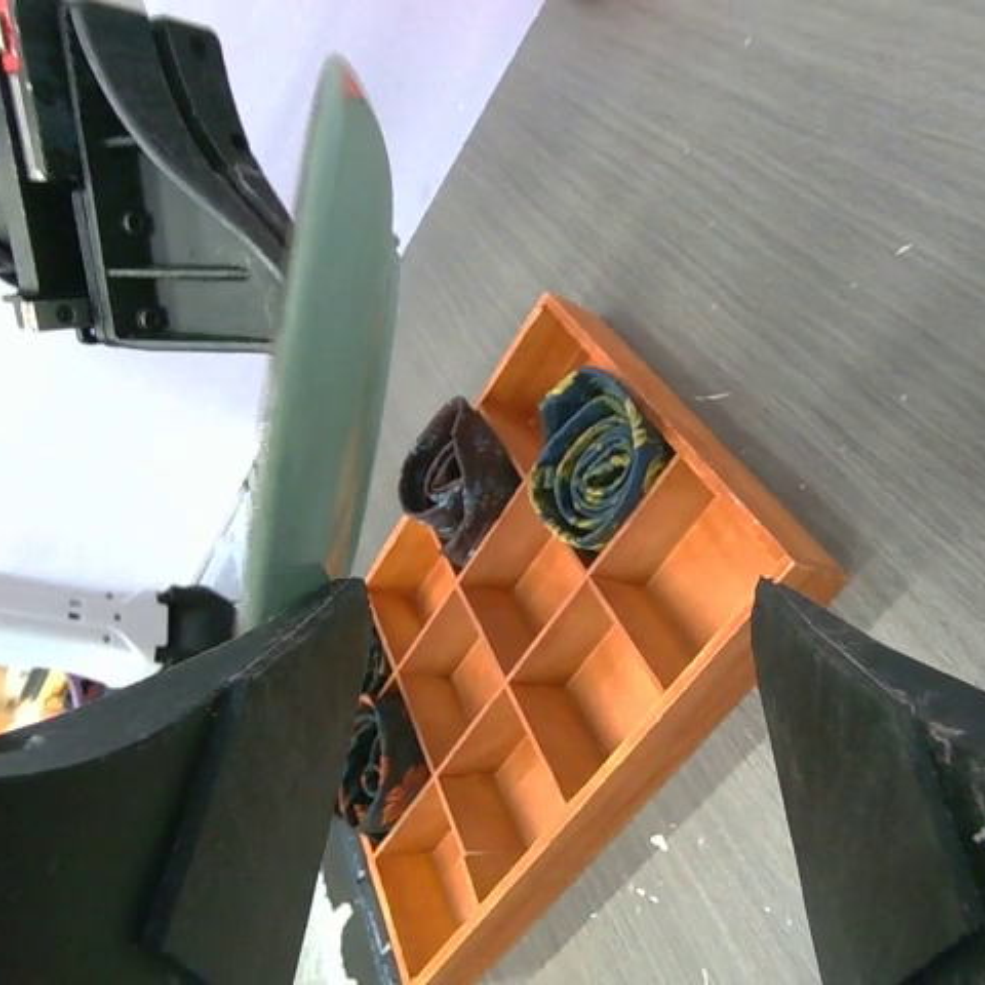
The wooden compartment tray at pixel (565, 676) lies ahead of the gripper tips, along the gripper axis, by 5.7 in.
